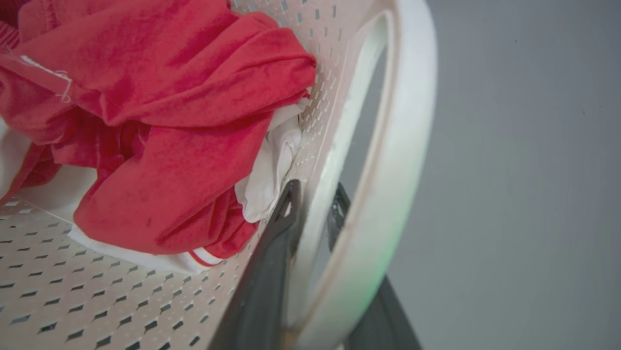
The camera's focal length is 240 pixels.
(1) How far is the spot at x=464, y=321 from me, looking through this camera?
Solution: Roughly 376 mm.
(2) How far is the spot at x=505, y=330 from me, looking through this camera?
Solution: Roughly 378 mm.
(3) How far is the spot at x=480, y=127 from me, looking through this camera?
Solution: Roughly 454 mm.
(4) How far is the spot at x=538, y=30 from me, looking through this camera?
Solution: Roughly 493 mm.
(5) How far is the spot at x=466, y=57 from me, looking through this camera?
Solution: Roughly 470 mm.
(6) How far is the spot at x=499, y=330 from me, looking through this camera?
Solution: Roughly 379 mm.
